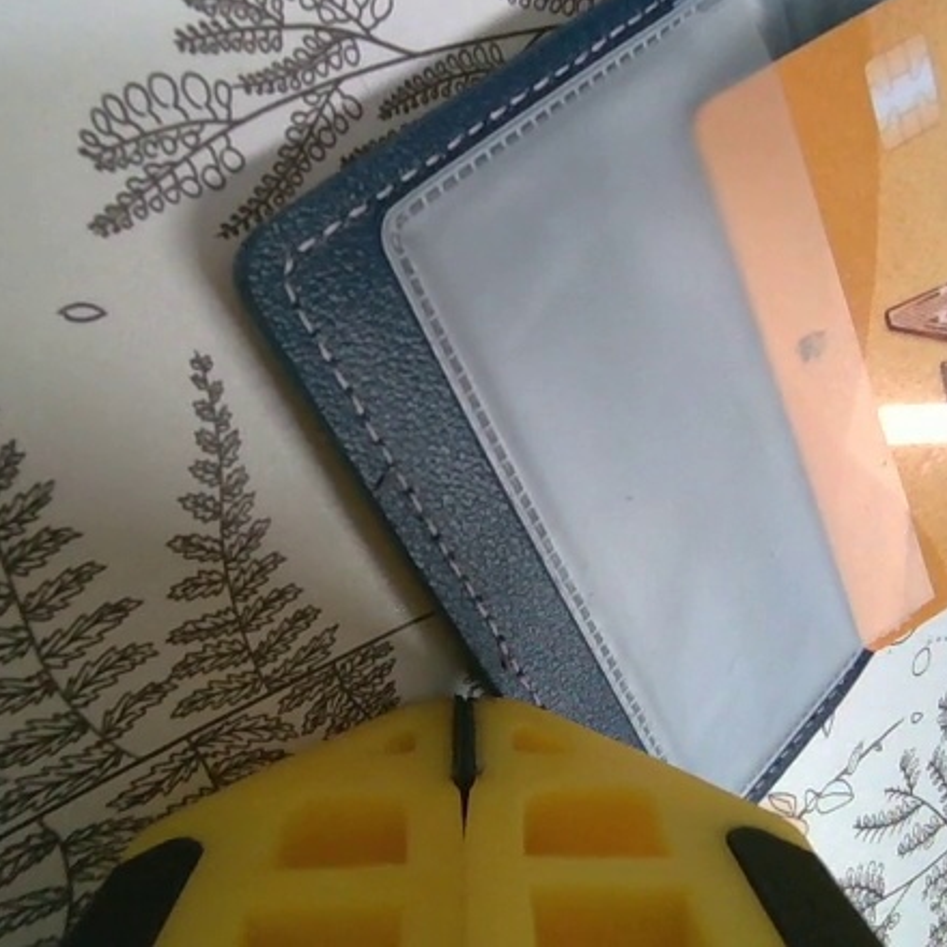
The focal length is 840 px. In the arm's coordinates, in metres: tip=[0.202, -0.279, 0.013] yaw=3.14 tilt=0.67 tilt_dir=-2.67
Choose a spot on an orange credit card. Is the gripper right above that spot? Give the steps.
Orange credit card: at (892, 323)
Spot straight below the gripper: (453, 732)
Gap right in the picture: about 0.058 m
Gap up in the picture: about 0.044 m
Picture right, in the arm's axes = (cos(yaw), sin(yaw)) = (cos(3.14), sin(3.14)) = (-1.000, 0.002)
Picture up, in the arm's axes = (-sin(yaw), cos(yaw)) = (-0.002, -1.000)
Move = gap right * picture right + gap up * picture up = 0.058 * (-1.000, 0.002) + 0.044 * (-0.002, -1.000) = (-0.058, -0.044) m
Goal = tip + move = (0.202, -0.279) + (-0.058, -0.044) = (0.144, -0.323) m
Length of the move = sqrt((-0.058)^2 + (-0.044)^2) = 0.073 m
Lined up (within 0.02 m)? 0.073 >= 0.02, so no
